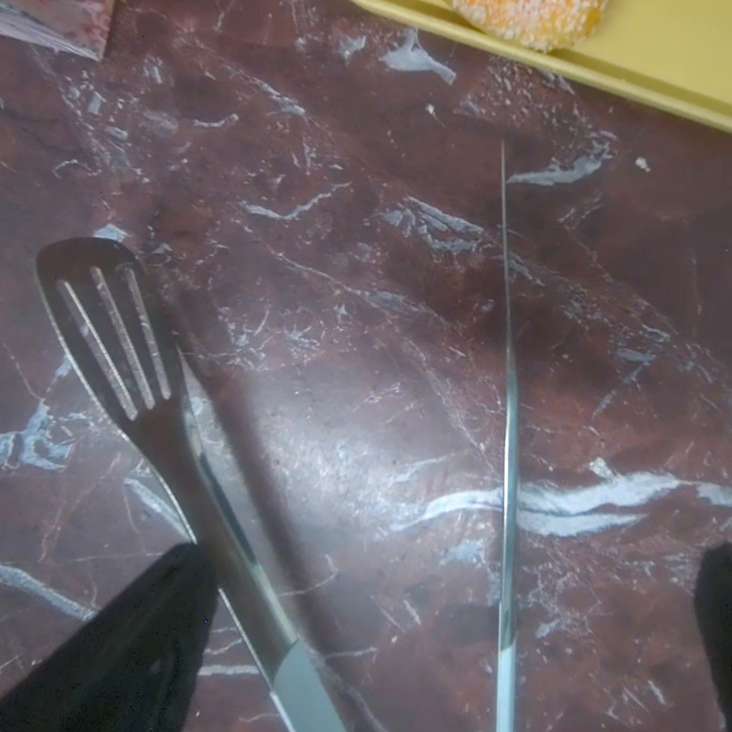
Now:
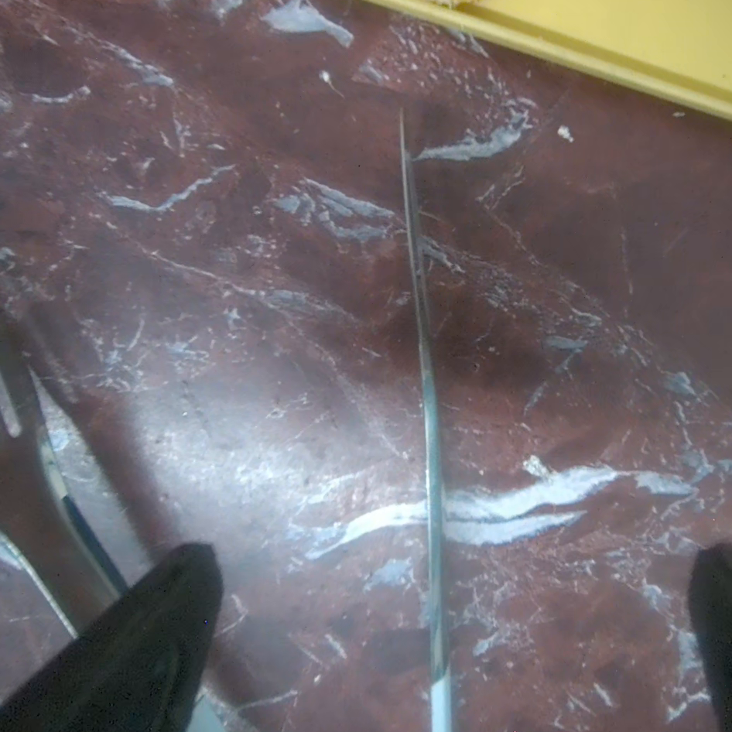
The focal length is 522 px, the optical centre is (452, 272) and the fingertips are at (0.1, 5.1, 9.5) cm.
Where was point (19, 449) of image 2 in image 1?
[169, 411]
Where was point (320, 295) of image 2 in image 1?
[416, 298]
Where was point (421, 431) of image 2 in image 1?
[500, 426]
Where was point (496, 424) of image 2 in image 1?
[566, 425]
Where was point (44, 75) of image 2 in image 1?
[204, 104]
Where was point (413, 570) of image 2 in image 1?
[484, 552]
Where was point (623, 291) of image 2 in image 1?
[692, 311]
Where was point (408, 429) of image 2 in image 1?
[485, 422]
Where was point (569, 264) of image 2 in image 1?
[642, 283]
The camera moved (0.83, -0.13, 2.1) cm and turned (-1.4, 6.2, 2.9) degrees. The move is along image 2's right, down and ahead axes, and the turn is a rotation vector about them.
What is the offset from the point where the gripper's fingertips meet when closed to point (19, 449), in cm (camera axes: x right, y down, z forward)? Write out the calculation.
Match in image 1: (169, 411)
Lens distortion: small
Without the rotation = (169, 411) rotated by (1.4, -6.2, -2.9) degrees = (101, 423)
Shift in x = 101 - 19 = 82 px
Pixels from centre = 101 - 452 = -351 px
Depth = (focal length * move right - pixels from centre * move ahead) / shift = (522 * 0.83 - (-351) * 2.1) / 82 = (433.26 - (-737.1)) / 82 = 1170.36 / 82 = 14.3 cm
Right of the camera ≈ -11.9 cm
Down from the camera ≈ 4.5 cm
Offset = (right, down, depth) - fingertips = (-11.9, 4.5, 14.3) - (0.1, 5.1, 9.5) = (-12.0, -0.6, 4.8) cm
If I closed now, would that point be between the fingertips? no
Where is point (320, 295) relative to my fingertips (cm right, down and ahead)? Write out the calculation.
Match in image 1: (416, 298)
Lens distortion: small
Without the rotation = (416, 298) rotated by (1.4, -6.2, -2.9) degrees = (360, 289)
Shift in x = 360 - 320 = 40 px
Pixels from centre = 360 - 452 = -92 px
Depth = (focal length * move right - pixels from centre * move ahead) / shift = (522 * 0.83 - (-92) * 2.1) / 40 = (433.26 - (-193.2)) / 40 = 626.46 / 40 = 15.7 cm
Right of the camera = (x - centre x) * depth / focal length = (320 - 452) * 15.7 / 522 = -4.0 cm
Down from the camera = (y - centre y) * depth / focal length = (295 - 272) * 15.7 / 522 = 0.7 cm
Offset = (right, down, depth) - fingertips = (-4.0, 0.7, 15.7) - (0.1, 5.1, 9.5) = (-4.1, -4.4, 6.2) cm
If I closed now, would that point be between the fingertips? no
